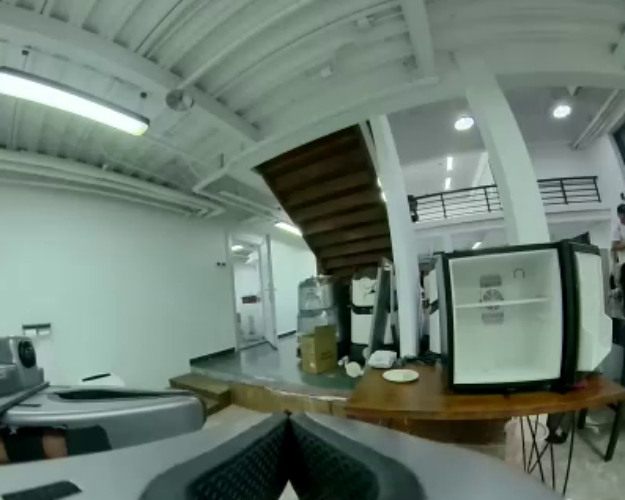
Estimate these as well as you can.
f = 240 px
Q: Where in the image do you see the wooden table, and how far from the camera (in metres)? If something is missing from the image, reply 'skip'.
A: (443, 397), 0.84 m
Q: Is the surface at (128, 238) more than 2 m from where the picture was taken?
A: Yes.
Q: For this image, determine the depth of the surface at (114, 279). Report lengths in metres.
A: 2.87 m.
